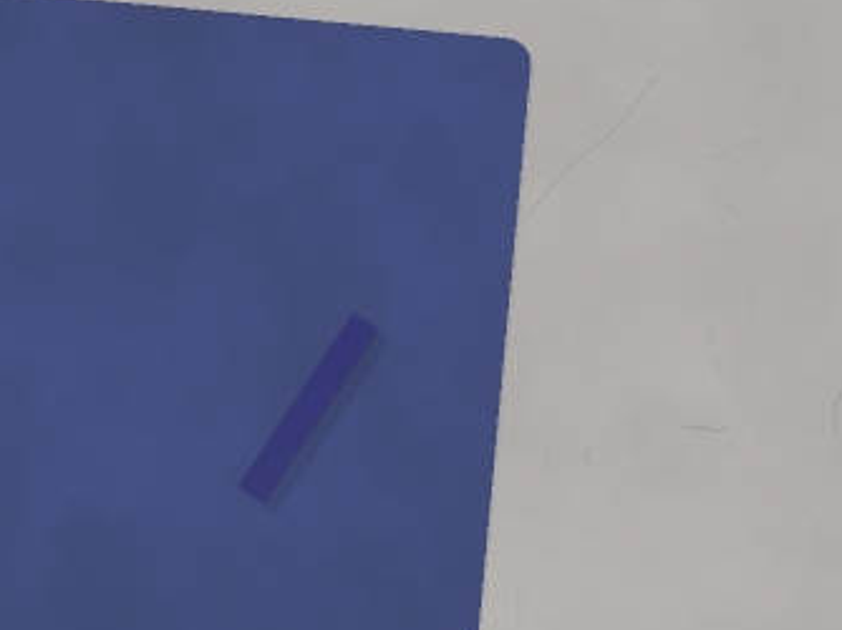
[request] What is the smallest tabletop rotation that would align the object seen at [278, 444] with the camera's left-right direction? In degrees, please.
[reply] 57
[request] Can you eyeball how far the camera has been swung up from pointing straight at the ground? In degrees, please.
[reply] 5
